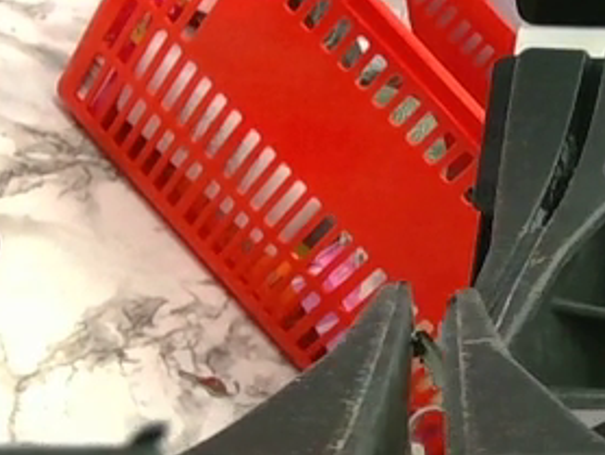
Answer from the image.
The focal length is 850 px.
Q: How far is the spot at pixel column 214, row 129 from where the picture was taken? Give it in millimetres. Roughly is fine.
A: That's 577 mm.
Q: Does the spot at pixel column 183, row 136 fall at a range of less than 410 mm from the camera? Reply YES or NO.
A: NO
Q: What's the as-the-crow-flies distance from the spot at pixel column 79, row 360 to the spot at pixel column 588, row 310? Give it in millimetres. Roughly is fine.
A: It comes to 356 mm.
